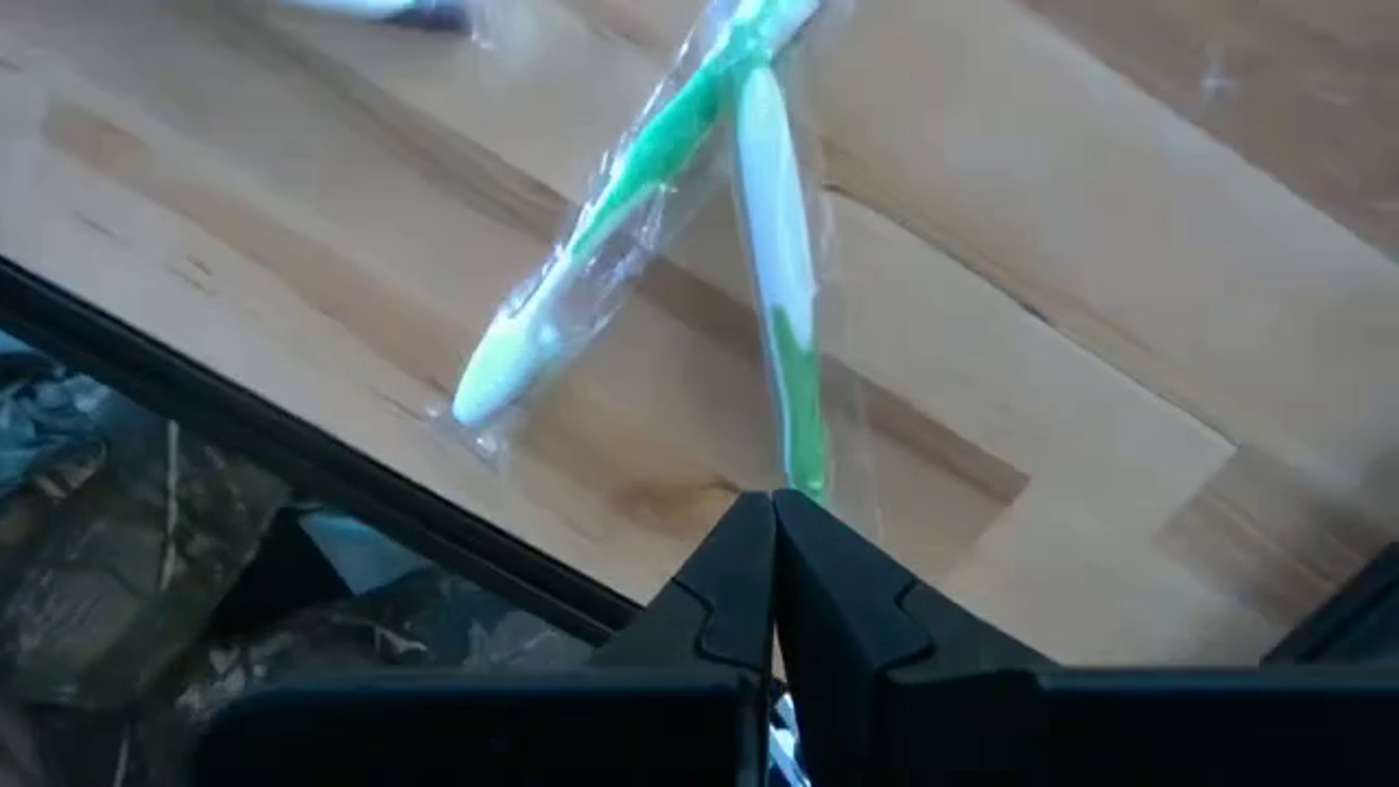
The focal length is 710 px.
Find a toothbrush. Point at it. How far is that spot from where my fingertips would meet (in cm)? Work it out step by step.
Where the fingertips would meet: at (782, 512), depth ≈ 10.9 cm
Toothbrush: at (770, 175), depth ≈ 15.4 cm
Ahead = object depth - fingertip depth = 15.4 - 10.9 = 4.5 cm
Right of the fingertips ≈ 0.2 cm
Down from the fingertips ≈ -6.6 cm
Distance = sqrt(ahead^2 + right^2 + down^2) = sqrt(4.5^2 + 0.2^2 + (-6.6)^2) = 8.0 cm
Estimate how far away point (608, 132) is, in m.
0.165
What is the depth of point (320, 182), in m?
0.176
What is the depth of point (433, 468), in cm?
19.9
